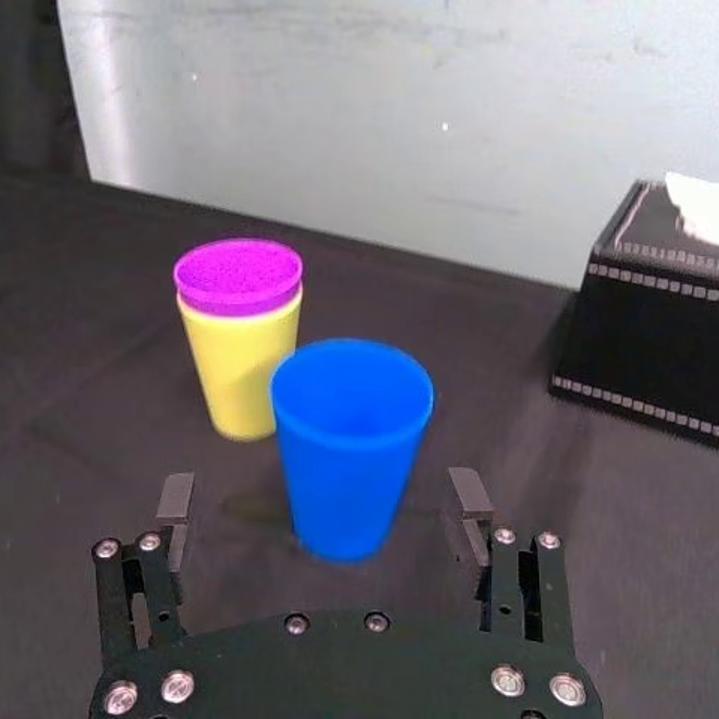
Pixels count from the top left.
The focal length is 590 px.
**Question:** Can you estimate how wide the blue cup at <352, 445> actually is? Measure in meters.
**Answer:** about 0.054 m

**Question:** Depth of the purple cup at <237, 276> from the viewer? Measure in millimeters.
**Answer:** about 316 mm

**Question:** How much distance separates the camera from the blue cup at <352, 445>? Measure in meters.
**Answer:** about 0.205 m

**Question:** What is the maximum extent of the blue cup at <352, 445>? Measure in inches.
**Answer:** about 3.7 in

